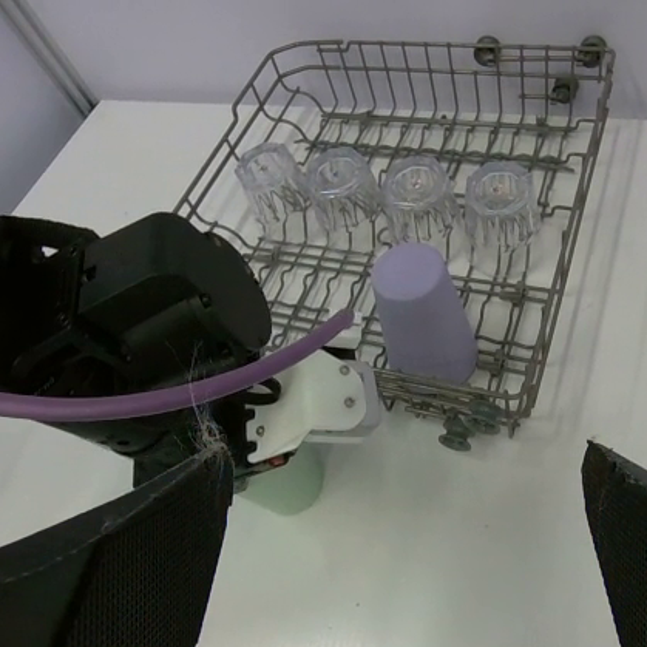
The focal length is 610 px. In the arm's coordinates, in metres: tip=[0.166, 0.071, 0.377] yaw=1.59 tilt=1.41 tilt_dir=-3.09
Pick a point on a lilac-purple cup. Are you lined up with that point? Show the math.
Lilac-purple cup: pixel (430, 335)
Spot straight below the gripper: (502, 641)
Gap right in the image ≈ -0.036 m
Gap up in the image ≈ 0.225 m
Image right, in the arm's axes = (cos(yaw), sin(yaw)) = (cos(1.59), sin(1.59)) = (-0.019, 1.000)
Image up, in the arm's axes = (-sin(yaw), cos(yaw)) = (-1.000, -0.019)
Move = gap right × image right + gap up × image up = -0.036 × (-0.019, 1.000) + 0.225 × (-1.000, -0.019) = (-0.224, -0.040) m
New position = tip + move = (0.166, 0.071) + (-0.224, -0.040) = (-0.058, 0.031) m
Distance to move = √((-0.224)² + (-0.040)²) = 0.228 m
Lined up (within 0.02 m)? 0.228 ≥ 0.02, so no
